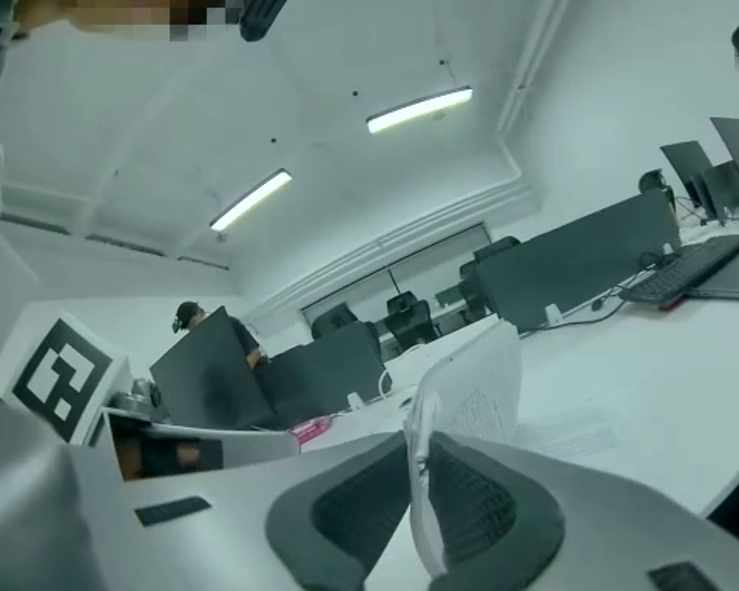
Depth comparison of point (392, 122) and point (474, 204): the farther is point (474, 204).
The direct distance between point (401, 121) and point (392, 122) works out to 0.10 m.
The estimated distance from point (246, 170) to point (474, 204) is 3.13 m.
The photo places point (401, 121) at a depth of 2.18 m.
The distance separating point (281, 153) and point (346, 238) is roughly 1.44 m.
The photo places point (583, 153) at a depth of 1.67 m.
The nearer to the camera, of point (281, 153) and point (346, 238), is point (281, 153).
